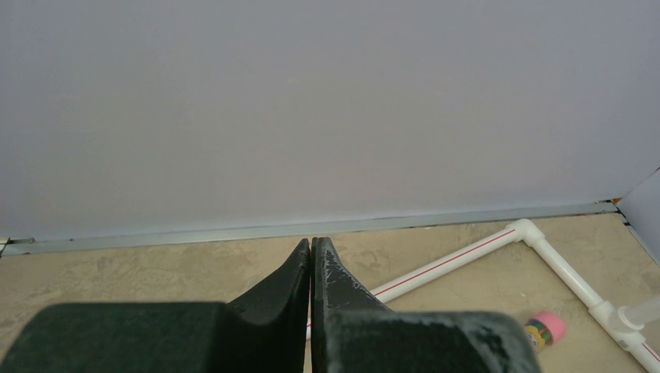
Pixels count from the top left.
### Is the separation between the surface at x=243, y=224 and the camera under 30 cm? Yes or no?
no

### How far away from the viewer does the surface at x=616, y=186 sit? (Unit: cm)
66.8 cm

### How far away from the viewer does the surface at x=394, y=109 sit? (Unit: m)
0.440 m

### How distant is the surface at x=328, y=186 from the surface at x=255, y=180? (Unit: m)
0.114 m

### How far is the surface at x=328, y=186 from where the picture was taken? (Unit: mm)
536 mm

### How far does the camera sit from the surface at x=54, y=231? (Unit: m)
0.531 m

